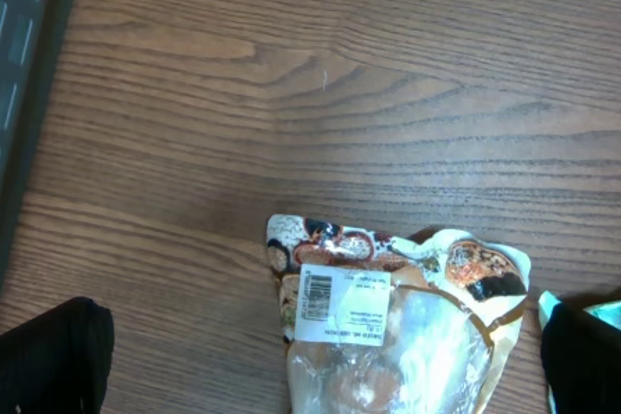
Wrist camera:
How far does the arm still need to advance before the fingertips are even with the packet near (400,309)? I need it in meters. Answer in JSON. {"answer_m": 0.119}
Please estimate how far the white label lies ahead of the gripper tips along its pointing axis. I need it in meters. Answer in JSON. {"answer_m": 0.114}
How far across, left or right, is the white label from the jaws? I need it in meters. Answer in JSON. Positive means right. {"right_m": 0.011}
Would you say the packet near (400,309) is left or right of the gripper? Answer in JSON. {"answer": "right"}
